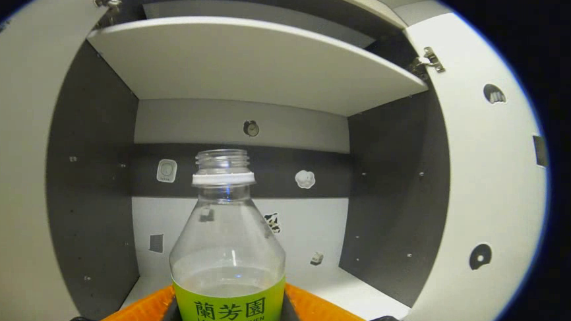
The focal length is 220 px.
If you stretched a string from the spot at pixel (x=314, y=64) straight to the spot at pixel (x=67, y=281), how long would it be?
Answer:
Roughly 43 centimeters
Tell me the distance between the camera and the spot at pixel (x=67, y=281).
Answer:
Roughly 8 centimeters
What's the camera's distance to the spot at pixel (x=82, y=294)?
Answer:
Roughly 10 centimeters
I need the depth offset of the spot at pixel (x=314, y=64) relative to the spot at pixel (x=256, y=216), please.
Answer:
Roughly 17 centimeters
i need the depth for the spot at pixel (x=353, y=317)
Answer:
Roughly 8 centimeters
From where this photo was taken, how far away is the spot at pixel (x=300, y=143)?
Answer:
Roughly 46 centimeters
camera to the spot at pixel (x=82, y=182) distance pls
Answer:
Roughly 15 centimeters
Measure how far the spot at pixel (x=300, y=143) and the spot at pixel (x=353, y=317) are from each other.
Answer:
Roughly 40 centimeters
